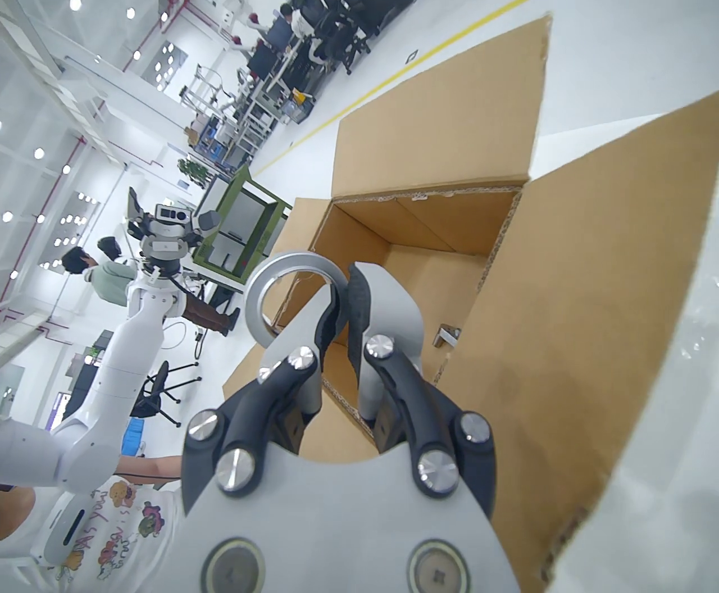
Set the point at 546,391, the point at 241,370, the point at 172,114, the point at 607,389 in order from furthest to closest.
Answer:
the point at 172,114, the point at 241,370, the point at 546,391, the point at 607,389

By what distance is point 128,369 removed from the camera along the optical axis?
1.568ft

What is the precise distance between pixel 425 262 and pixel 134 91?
6.39m

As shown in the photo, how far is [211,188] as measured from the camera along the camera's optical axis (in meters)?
1.88

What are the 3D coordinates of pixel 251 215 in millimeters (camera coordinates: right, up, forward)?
(-705, 545, 1968)

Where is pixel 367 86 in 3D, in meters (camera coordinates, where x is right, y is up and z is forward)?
(0.211, 2.087, 2.623)

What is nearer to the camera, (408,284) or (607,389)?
(607,389)

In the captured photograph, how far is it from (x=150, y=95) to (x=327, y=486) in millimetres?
6569

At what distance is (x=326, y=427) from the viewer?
0.818 feet

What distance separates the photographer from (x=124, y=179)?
17.106 ft

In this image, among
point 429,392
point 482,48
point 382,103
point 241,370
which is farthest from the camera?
point 241,370

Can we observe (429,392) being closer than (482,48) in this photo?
Yes

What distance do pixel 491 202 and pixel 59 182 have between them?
7.30 meters

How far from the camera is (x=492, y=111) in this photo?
20.1 centimetres

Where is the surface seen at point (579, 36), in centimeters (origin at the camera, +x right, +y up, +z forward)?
(104.5, 113.1, 100.2)

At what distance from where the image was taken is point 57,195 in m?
4.62

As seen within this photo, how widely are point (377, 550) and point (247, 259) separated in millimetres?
1916

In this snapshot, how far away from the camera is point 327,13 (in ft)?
9.35

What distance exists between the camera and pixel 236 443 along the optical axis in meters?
0.06

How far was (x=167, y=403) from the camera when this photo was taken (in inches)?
130.94

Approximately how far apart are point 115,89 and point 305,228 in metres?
6.27

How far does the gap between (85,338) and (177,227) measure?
6.71 metres

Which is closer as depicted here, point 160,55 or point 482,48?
point 482,48
